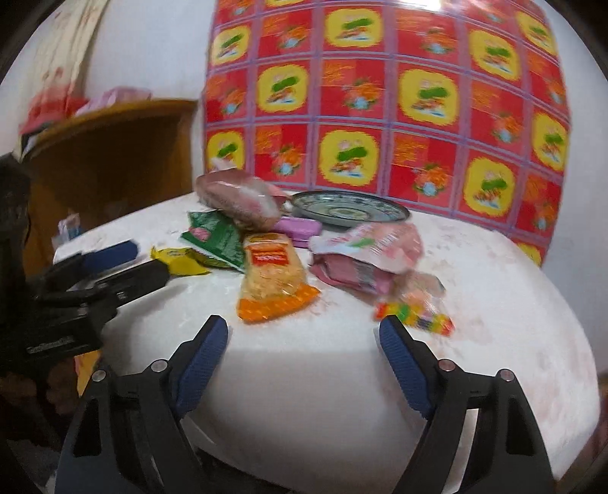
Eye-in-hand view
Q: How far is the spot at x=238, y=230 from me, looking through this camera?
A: 18.6 cm
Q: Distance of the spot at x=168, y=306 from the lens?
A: 13.5 cm
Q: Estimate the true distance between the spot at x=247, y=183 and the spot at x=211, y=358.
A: 11.6 cm
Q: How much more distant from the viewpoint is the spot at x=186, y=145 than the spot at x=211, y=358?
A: 41.6 cm
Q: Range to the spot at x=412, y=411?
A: 7.9 cm
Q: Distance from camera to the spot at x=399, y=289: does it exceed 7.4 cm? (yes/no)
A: yes
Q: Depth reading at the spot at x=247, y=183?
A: 15.5 cm
